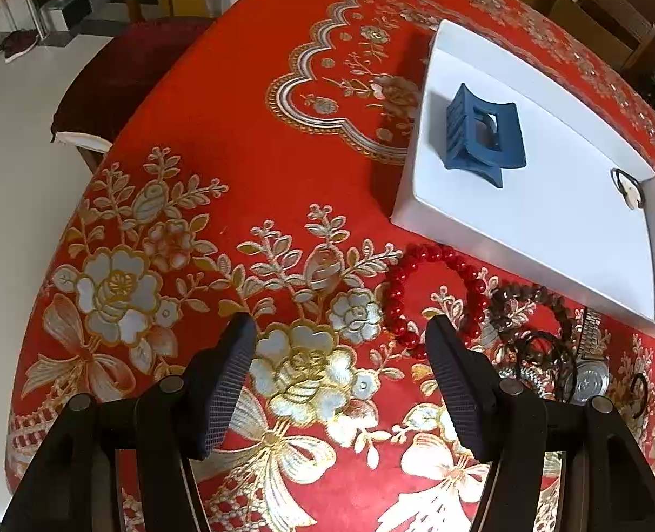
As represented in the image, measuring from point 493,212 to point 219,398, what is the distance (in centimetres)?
19.7

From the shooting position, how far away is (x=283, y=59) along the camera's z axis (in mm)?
210

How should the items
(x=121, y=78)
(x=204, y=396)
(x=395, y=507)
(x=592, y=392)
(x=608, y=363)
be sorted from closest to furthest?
1. (x=204, y=396)
2. (x=395, y=507)
3. (x=592, y=392)
4. (x=608, y=363)
5. (x=121, y=78)

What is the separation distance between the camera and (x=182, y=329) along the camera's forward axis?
0.487 ft

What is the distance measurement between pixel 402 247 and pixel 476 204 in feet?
0.211

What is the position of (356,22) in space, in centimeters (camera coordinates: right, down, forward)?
(2.4, -21.8, 24.2)

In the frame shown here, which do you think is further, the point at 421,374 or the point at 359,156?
the point at 359,156

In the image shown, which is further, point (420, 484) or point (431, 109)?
point (431, 109)

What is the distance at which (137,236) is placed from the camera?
0.512 feet

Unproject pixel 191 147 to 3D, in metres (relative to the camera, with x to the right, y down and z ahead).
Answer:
(-0.081, -0.069, 0.176)

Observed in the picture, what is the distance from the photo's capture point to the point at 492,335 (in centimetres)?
17.8

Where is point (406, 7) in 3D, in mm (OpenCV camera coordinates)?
(82, -275, 270)

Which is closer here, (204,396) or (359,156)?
(204,396)

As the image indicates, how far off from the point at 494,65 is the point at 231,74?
23.6 centimetres

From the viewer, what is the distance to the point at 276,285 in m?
0.164

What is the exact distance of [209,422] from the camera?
71 mm

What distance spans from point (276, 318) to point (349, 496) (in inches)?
3.93

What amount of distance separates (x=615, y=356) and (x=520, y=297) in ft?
0.435

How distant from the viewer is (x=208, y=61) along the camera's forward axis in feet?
0.650

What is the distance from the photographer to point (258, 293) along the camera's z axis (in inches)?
6.33

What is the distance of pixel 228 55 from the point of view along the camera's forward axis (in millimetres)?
203

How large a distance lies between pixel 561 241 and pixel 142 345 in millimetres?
283

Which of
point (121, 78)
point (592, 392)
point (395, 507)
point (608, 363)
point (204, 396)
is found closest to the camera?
point (204, 396)
